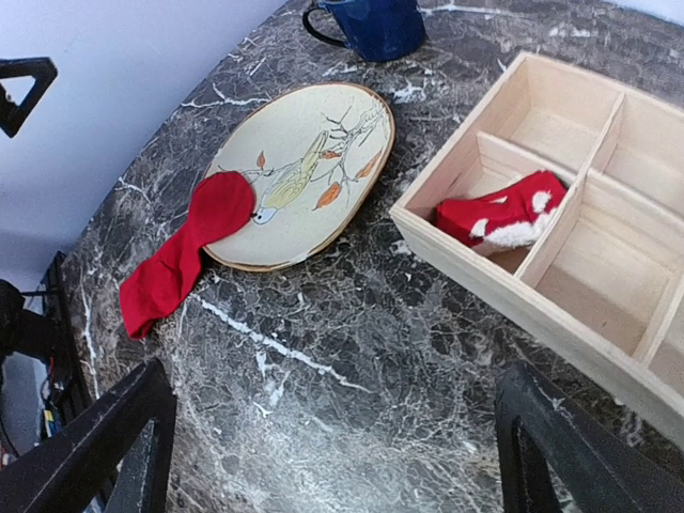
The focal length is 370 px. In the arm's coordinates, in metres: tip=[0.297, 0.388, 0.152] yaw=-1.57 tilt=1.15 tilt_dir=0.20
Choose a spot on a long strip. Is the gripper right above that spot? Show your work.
Long strip: pixel (181, 261)
Where the gripper would land: (435, 416)
Offset right in the image ≈ -0.229 m
Offset up in the image ≈ 0.148 m
Image right, in the arm's axes = (cos(yaw), sin(yaw)) = (cos(-1.57), sin(-1.57)) = (0.001, -1.000)
Image up, in the arm's axes = (-sin(yaw), cos(yaw)) = (1.000, 0.001)
Move = offset right × image right + offset up × image up = -0.229 × (0.001, -1.000) + 0.148 × (1.000, 0.001) = (0.148, 0.229) m
Target = tip + move = (0.297, 0.388) + (0.148, 0.229) = (0.445, 0.617) m
Distance to move = √(0.148² + 0.229²) = 0.273 m
Lined up (within 0.02 m)? 0.273 ≥ 0.02, so no
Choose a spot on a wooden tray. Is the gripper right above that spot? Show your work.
Wooden tray: pixel (481, 280)
Where the gripper would land: (435, 416)
Offset right in the image ≈ 0.036 m
Offset up in the image ≈ 0.063 m
Image right, in the arm's axes = (cos(yaw), sin(yaw)) = (cos(-1.57), sin(-1.57)) = (0.001, -1.000)
Image up, in the arm's axes = (-sin(yaw), cos(yaw)) = (1.000, 0.001)
Move = offset right × image right + offset up × image up = 0.036 × (0.001, -1.000) + 0.063 × (1.000, 0.001) = (0.063, -0.036) m
Target = tip + move = (0.297, 0.388) + (0.063, -0.036) = (0.360, 0.352) m
Distance to move = √(0.063² + (-0.036)²) = 0.073 m
Lined up (within 0.02 m)? 0.073 ≥ 0.02, so no
